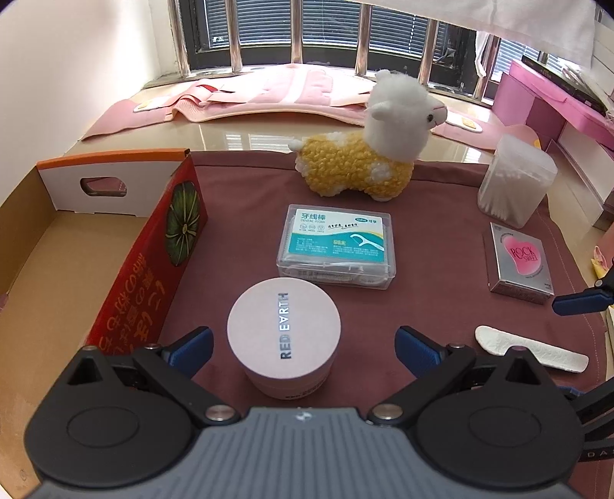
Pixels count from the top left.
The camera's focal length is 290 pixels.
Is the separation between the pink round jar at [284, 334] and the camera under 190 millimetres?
yes
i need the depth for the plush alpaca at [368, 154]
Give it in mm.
218 millimetres
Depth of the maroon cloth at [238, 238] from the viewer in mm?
224 millimetres
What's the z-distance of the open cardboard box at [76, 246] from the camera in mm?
218 millimetres
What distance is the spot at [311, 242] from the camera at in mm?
197 millimetres
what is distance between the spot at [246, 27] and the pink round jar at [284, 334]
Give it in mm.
700 millimetres
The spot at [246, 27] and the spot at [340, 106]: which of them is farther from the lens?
the spot at [246, 27]
